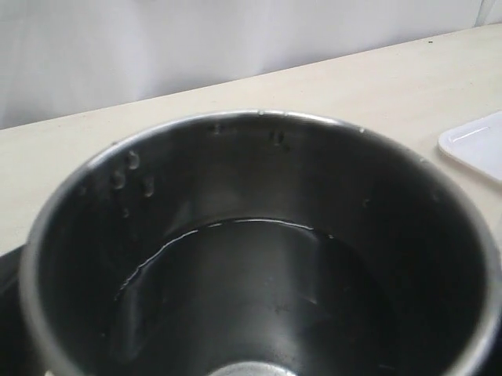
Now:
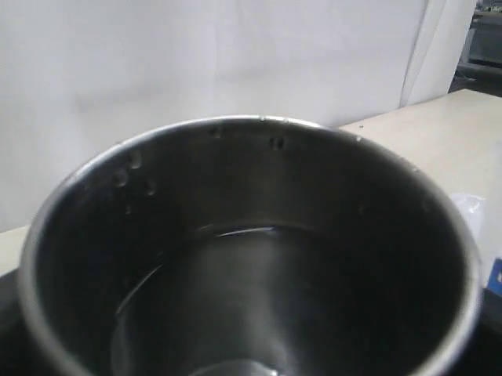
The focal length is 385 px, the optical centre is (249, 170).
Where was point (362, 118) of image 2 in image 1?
[432, 35]
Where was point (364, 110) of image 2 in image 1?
[435, 25]
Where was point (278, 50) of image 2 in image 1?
out of view
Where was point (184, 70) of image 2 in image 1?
out of view
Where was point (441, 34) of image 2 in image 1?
out of view
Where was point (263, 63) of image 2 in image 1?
out of view
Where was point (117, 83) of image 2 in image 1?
out of view
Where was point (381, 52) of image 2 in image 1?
out of view
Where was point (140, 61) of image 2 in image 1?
out of view
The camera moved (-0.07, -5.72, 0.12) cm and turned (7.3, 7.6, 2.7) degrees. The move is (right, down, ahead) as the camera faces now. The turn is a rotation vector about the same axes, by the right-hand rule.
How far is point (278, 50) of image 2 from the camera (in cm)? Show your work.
Match in image 1: out of view, so can't triangulate
Estimated depth ≈ 52.9 cm
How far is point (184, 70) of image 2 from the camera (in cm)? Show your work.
Match in image 1: out of view, so can't triangulate
Estimated depth ≈ 45.2 cm
